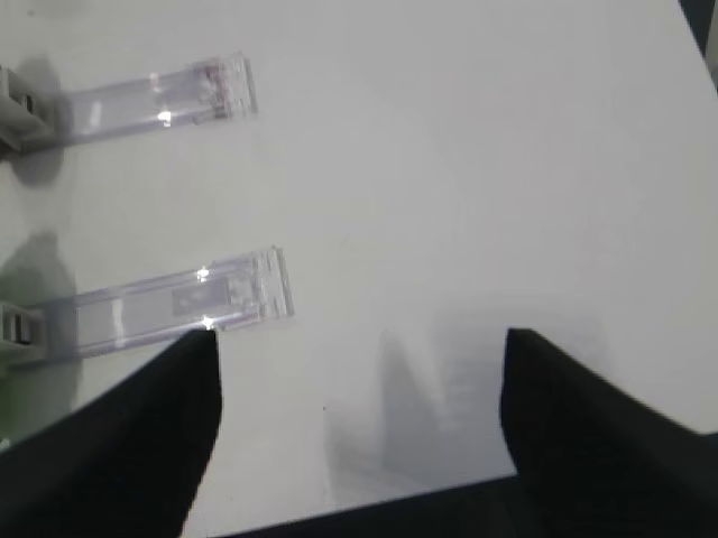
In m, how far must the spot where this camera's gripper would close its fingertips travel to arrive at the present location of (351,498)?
0.178

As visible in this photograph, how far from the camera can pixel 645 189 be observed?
1.025 feet

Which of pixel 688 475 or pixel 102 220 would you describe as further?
pixel 102 220

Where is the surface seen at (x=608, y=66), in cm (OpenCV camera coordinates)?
(14.9, -11.2, 33.4)

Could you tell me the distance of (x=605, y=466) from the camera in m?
0.076

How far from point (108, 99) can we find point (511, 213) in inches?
9.81

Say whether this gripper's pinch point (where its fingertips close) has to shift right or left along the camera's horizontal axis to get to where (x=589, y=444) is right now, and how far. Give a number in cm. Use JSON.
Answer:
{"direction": "right", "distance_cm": 3.4}

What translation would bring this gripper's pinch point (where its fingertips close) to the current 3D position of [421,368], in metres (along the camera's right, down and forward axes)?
(0.031, 0.036, 0.166)

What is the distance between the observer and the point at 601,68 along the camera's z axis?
13.13 inches

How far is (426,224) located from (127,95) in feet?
0.647

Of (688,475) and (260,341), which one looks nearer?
(688,475)

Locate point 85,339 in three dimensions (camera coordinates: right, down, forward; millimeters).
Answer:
(-148, 47, 295)

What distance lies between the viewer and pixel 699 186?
12.30 inches

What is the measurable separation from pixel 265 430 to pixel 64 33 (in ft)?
0.906

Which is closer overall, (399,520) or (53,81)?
(399,520)

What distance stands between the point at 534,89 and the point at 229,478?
0.276 meters

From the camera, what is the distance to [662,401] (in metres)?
0.281

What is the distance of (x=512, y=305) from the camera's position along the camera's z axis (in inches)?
11.66

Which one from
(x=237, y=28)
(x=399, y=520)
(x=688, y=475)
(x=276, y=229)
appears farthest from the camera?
(x=237, y=28)

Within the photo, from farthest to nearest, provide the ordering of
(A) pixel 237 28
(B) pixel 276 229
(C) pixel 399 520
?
1. (A) pixel 237 28
2. (B) pixel 276 229
3. (C) pixel 399 520

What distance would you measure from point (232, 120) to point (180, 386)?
0.258 metres

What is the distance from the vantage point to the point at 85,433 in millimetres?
77

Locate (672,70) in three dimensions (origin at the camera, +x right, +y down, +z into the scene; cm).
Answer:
(18.7, -11.0, 33.2)

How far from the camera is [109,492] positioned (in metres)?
0.072

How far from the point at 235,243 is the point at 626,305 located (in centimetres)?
21.6

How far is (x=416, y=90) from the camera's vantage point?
332mm

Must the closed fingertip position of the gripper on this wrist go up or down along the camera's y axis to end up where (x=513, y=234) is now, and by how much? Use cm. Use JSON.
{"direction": "up", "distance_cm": 3.5}
